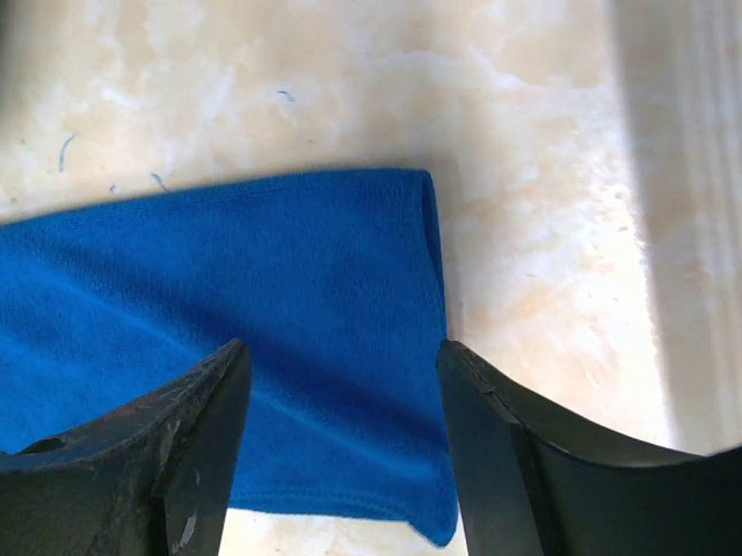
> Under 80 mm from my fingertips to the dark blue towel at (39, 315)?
no
